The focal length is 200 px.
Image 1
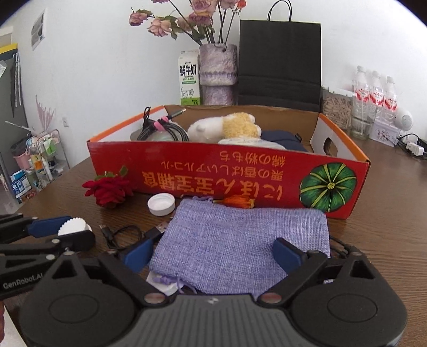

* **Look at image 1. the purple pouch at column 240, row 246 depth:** 16 cm
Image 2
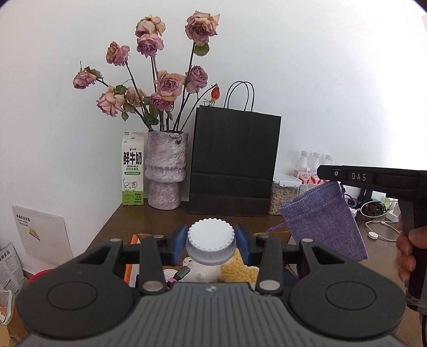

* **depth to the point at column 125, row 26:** 54 cm
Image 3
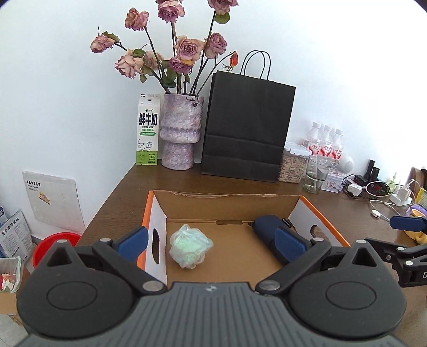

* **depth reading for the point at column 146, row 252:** 23 cm
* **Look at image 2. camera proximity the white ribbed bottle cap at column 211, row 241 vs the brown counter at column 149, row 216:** the white ribbed bottle cap
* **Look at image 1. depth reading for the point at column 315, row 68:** 43 cm
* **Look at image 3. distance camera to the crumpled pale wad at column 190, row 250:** 27 cm
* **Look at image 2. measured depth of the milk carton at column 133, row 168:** 58 cm
